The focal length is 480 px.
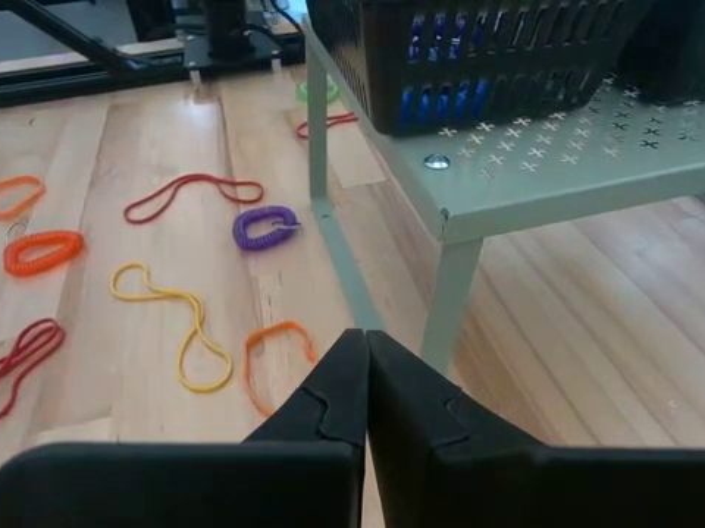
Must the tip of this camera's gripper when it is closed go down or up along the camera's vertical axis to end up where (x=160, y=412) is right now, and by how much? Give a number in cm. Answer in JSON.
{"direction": "down", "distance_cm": 6.7}

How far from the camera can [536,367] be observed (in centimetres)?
28.8

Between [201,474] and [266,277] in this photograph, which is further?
[266,277]

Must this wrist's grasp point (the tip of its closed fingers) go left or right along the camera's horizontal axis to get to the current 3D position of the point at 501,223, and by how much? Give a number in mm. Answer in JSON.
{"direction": "right", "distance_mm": 43}

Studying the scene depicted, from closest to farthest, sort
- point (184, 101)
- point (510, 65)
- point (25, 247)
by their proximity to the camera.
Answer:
point (510, 65) → point (25, 247) → point (184, 101)

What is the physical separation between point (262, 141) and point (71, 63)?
34.5cm

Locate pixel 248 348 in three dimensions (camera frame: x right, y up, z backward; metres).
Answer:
(-0.066, -0.054, -0.300)

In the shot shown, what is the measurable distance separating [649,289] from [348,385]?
32.7 centimetres

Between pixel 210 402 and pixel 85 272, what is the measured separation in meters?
0.165

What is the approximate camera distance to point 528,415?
0.872ft

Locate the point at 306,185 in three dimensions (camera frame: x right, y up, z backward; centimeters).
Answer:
(-4.3, 7.1, -43.2)

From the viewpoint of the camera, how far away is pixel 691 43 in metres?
0.174

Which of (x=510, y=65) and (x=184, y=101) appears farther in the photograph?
(x=184, y=101)

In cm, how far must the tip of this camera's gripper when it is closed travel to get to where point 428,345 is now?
9.4

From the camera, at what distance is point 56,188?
0.439 metres

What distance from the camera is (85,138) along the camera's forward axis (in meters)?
0.508

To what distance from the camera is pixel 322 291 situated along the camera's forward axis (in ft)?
1.103

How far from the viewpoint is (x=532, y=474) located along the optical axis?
3.7cm

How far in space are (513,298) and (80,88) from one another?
0.586 meters

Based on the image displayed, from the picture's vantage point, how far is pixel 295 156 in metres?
0.468

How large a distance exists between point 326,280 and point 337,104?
0.284 m

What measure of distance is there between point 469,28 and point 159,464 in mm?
154

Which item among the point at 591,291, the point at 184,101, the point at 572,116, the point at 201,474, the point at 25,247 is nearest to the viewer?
the point at 201,474

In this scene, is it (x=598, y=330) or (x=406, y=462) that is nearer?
(x=406, y=462)

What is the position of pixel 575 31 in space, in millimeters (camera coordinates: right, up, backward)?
(73, 77, -161)

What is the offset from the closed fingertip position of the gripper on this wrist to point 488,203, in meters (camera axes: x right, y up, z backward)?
(0.038, 0.038, -0.044)

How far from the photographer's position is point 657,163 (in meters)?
0.168
